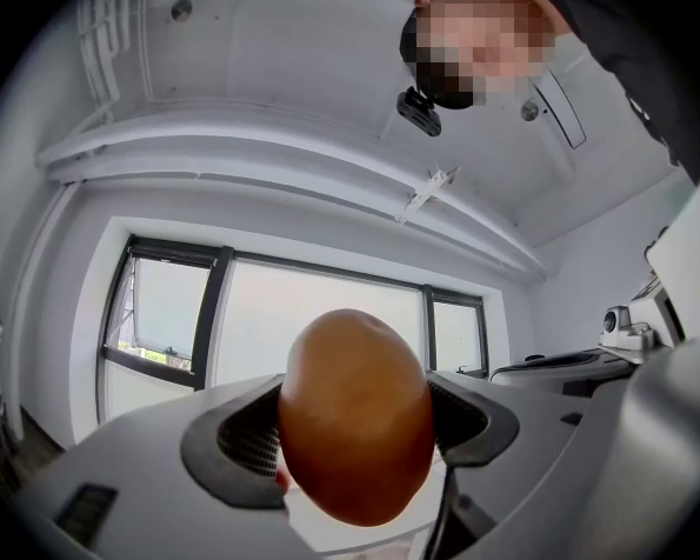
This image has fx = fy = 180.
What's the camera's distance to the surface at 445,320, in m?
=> Around 1.545 m.
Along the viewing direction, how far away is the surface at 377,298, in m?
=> The surface at 377,298 sits about 1.428 m away.
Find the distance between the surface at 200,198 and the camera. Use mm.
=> Roughly 842 mm.
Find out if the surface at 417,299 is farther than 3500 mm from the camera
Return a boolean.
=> False
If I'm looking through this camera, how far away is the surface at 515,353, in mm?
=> Estimated at 1367 mm.
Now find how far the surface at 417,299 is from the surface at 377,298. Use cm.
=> ~42.0 cm
